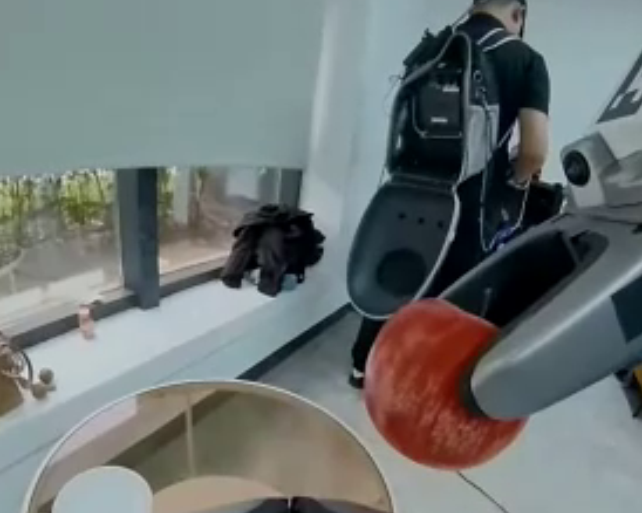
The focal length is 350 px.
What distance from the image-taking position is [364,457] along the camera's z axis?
0.605m

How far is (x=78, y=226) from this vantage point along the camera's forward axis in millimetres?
1018

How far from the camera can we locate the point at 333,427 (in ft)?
2.231

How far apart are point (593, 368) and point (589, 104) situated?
276.8 cm

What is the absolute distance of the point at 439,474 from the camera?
1.113 metres

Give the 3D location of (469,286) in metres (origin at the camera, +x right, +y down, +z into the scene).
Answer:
(0.086, 0.016, 0.198)

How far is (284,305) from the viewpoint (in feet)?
5.011

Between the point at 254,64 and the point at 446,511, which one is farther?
the point at 254,64

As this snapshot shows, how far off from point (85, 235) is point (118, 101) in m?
0.456

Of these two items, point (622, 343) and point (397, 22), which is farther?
point (397, 22)

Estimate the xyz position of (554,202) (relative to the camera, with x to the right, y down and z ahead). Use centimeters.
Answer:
(129.7, -34.2, 184.8)

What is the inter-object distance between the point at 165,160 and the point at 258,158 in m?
0.481

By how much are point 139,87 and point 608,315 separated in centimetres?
113.3

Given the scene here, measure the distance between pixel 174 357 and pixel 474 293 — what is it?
0.993 metres

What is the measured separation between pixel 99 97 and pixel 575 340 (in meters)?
1.071

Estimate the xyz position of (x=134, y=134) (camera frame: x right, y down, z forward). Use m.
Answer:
(-0.520, -0.367, 0.940)

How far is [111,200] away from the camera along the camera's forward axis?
43.40 inches

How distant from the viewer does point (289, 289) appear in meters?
1.535

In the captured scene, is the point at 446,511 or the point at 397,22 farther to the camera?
the point at 397,22

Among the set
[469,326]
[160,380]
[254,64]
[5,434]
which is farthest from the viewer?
[254,64]

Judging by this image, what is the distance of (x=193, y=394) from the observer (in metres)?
0.726

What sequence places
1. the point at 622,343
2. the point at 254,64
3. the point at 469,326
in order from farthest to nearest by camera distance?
the point at 254,64 → the point at 469,326 → the point at 622,343

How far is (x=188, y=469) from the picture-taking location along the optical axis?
68.7cm
